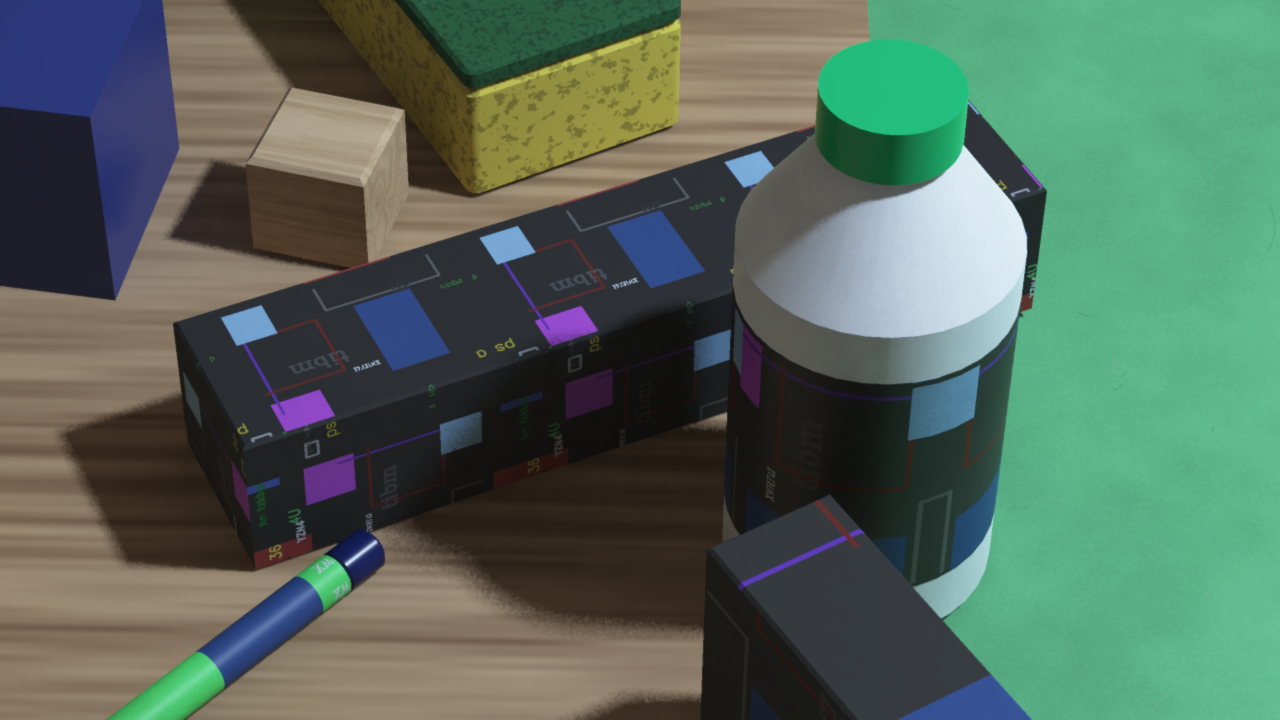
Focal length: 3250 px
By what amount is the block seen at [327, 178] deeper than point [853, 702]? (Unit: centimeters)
around 16.1 cm
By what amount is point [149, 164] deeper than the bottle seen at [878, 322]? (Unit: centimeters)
around 15.4 cm
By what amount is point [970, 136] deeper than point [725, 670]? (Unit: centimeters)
around 11.6 cm
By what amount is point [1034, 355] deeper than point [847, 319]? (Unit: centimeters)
around 13.1 cm
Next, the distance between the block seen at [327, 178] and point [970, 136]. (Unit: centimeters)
around 15.4 cm
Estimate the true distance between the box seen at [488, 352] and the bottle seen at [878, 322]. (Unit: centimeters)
around 10.8 cm
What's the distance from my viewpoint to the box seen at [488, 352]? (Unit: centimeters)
around 72.3 cm
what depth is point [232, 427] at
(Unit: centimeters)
around 70.5 cm
